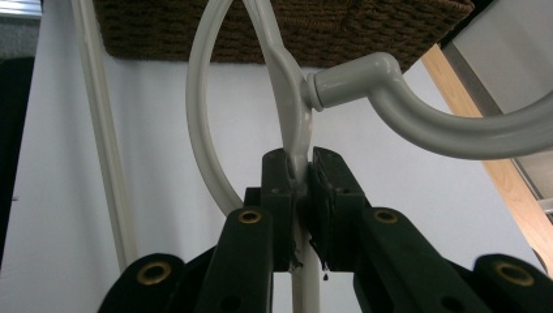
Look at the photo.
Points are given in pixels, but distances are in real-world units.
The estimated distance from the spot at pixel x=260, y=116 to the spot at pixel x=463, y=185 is 10.4 inches.
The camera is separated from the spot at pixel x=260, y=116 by 11.9 inches.
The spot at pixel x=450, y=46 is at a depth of 70.0 inches.
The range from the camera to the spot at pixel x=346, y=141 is 12.7 inches.
